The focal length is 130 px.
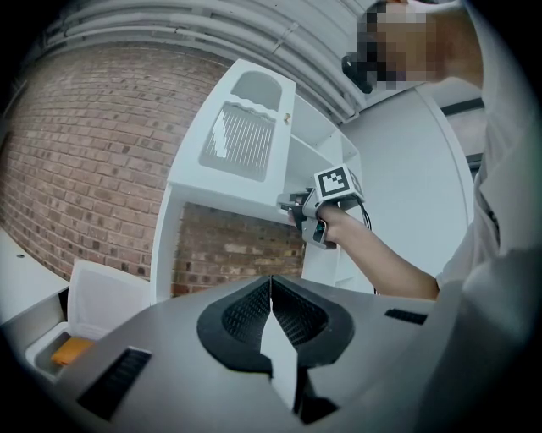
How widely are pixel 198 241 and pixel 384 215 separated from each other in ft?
4.40

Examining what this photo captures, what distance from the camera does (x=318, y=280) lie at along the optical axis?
2.068 feet

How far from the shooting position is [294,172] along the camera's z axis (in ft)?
2.41

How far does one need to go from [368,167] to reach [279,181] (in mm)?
1202

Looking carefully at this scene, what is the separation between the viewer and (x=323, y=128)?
0.70 meters

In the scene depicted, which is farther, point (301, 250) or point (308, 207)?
point (301, 250)

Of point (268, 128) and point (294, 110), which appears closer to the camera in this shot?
point (268, 128)

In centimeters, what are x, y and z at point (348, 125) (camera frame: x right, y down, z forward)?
(99.7, -113.6, 128.3)

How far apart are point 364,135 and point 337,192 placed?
1537 mm

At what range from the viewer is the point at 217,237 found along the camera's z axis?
0.59 metres

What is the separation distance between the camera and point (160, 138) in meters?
0.46

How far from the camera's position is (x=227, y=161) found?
32.9 centimetres

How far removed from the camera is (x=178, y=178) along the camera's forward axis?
0.25 m

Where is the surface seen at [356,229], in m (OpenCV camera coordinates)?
(0.162, 0.028, 0.211)

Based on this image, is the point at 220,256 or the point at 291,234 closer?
the point at 220,256

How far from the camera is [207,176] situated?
29.0 centimetres

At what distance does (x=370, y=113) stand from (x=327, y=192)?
5.768 ft
